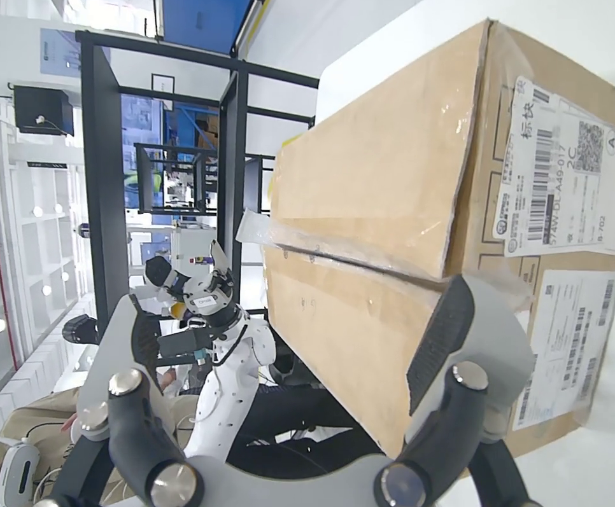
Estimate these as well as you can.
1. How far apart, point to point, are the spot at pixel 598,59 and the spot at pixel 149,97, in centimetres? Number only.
115.2
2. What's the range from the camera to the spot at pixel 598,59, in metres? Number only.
0.216
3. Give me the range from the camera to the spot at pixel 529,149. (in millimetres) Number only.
151
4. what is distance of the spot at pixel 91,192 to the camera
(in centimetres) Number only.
67.9
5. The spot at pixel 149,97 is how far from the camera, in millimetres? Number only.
1010
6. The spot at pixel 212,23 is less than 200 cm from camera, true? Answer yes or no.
no
